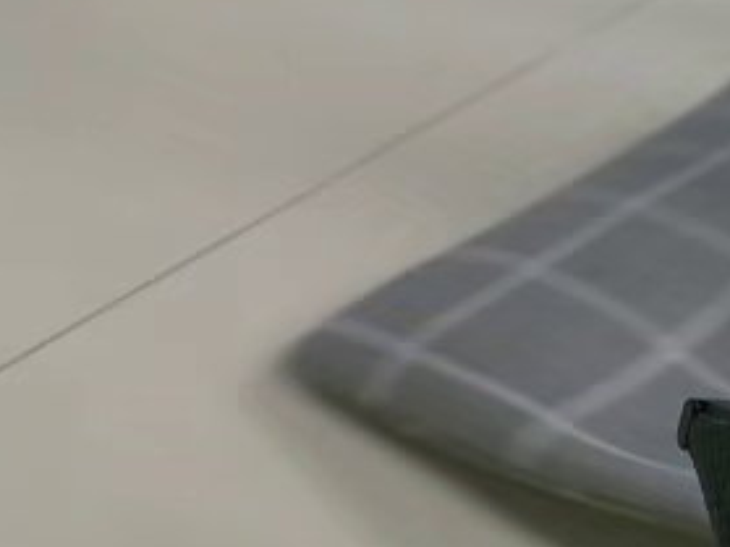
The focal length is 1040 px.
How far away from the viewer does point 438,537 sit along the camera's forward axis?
0.184 meters

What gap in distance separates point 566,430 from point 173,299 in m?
0.095

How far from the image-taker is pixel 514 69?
390mm

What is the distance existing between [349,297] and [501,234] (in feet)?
0.160

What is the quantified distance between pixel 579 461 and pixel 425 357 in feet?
0.145

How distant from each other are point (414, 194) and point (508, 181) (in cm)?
2.9

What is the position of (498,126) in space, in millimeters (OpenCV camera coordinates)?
(42, -46, 342)

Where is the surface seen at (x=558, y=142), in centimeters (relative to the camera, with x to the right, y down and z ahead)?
(5.9, -4.0, 33.3)

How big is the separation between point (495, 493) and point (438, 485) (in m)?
0.011

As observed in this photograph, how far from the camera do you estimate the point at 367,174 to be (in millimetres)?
306

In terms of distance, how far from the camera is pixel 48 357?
0.717 ft

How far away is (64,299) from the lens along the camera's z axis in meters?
0.238

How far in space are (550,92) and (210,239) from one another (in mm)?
157

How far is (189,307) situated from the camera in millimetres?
238

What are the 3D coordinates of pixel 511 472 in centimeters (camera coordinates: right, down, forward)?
(2.7, 3.7, 19.2)

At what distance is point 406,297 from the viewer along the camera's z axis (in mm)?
242

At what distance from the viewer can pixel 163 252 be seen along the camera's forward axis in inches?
10.24

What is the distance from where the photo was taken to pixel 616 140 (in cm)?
33.7
